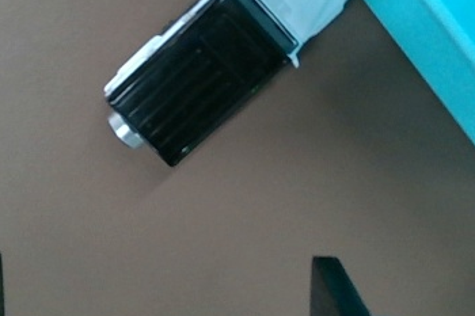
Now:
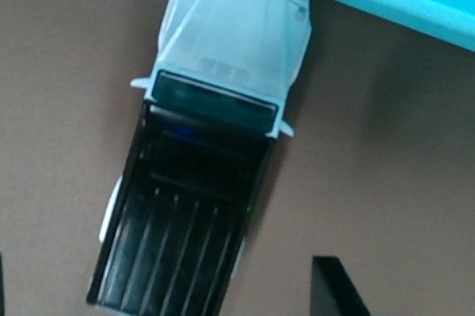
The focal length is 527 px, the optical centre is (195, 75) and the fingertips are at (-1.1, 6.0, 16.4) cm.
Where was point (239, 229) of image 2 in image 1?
[234, 104]
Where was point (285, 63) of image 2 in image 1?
[315, 19]
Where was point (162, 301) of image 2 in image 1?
[158, 124]
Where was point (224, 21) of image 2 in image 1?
out of view
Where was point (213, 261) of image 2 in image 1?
[207, 115]
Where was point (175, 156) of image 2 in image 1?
[224, 34]
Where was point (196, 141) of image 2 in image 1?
[242, 32]
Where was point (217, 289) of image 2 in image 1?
[198, 135]
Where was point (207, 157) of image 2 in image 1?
[241, 47]
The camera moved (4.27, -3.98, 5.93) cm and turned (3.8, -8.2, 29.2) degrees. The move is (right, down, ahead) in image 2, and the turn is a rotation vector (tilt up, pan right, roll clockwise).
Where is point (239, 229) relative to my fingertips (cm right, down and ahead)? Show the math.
Same point in image 1: (234, 104)
Lens distortion: small
With the camera's turn undone = (234, 104) rotated by (-3.8, 8.2, -29.2) degrees = (327, 96)
Parallax in y = 96 - 229 = -133 px
Pixels from centre = 96 - 75 = 21 px
Depth = (focal length * move down - pixels from centre * move ahead) / parallax = (527 * (-3.98) - 21 * 5.93) / (-133) = (-2097.46 - 124.53) / (-133) = -2221.99 / (-133) = 16.7 cm
Right of the camera = (x - centre x) * depth / focal length = (239 - 195) * 16.7 / 527 = 1.4 cm
Down from the camera = (y - centre y) * depth / focal length = (229 - 75) * 16.7 / 527 = 4.9 cm
From the fingertips = (right, down, depth) - fingertips = (1.4, 4.9, 16.7) - (-1.1, 6.0, 16.4) = (2.5, -1.1, 0.3) cm
Would closing now pinch that exact spot? maybe
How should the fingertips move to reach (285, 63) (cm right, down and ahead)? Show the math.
Same point in image 1: (315, 19)
Lens distortion: small
With the camera's turn undone = (315, 19) rotated by (-3.8, 8.2, -29.2) degrees = (357, -21)
Parallax in y = -21 - 63 = -84 px
Pixels from centre = -21 - 75 = -96 px
Depth = (focal length * move down - pixels from centre * move ahead) / parallax = (527 * (-3.98) - (-96) * 5.93) / (-84) = (-2097.46 - (-569.28)) / (-84) = -1528.18 / (-84) = 18.2 cm
Right of the camera = (x - centre x) * depth / focal length = (285 - 195) * 18.2 / 527 = 3.1 cm
Down from the camera = (y - centre y) * depth / focal length = (63 - 75) * 18.2 / 527 = -0.4 cm
From the fingertips = (right, down, depth) - fingertips = (3.1, -0.4, 18.2) - (-1.1, 6.0, 16.4) = (4.2, -6.4, 1.8) cm
Would closing now pinch that exact spot? no
